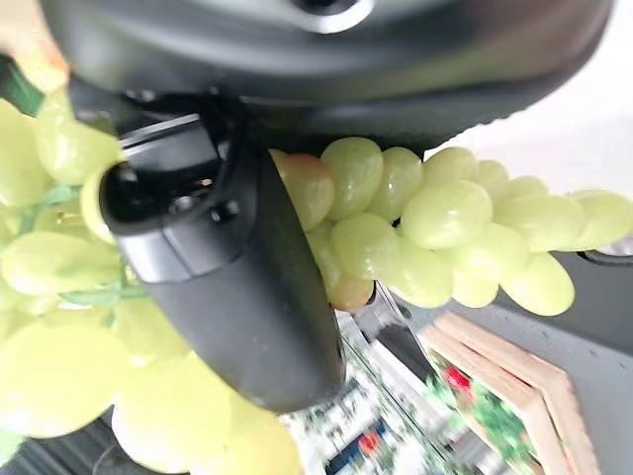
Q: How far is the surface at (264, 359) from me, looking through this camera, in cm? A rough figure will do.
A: 7cm, roughly.
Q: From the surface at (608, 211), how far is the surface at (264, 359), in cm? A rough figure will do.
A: Best guess: 12cm.
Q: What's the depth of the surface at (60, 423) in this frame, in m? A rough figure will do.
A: Approximately 0.07m.
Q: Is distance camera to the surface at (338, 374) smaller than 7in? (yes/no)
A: yes
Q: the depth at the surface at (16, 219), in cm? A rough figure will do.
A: About 8cm.
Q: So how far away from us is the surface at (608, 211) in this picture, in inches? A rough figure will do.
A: About 4in.
